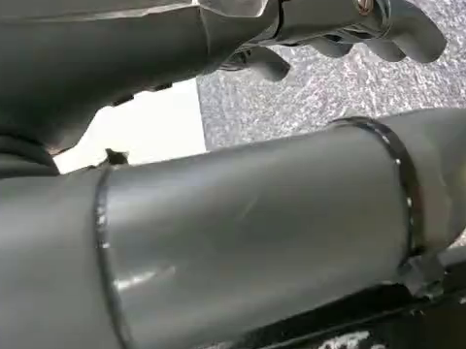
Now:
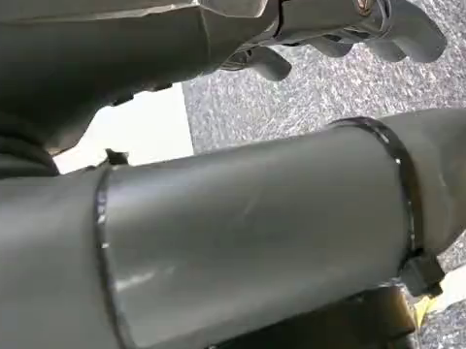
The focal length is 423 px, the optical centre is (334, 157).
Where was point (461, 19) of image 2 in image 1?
out of view
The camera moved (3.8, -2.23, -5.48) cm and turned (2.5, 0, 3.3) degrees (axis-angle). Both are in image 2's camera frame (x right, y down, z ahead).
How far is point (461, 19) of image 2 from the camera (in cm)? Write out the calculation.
Same point in image 1: out of view, so can't triangulate
Depth ≈ 70.6 cm
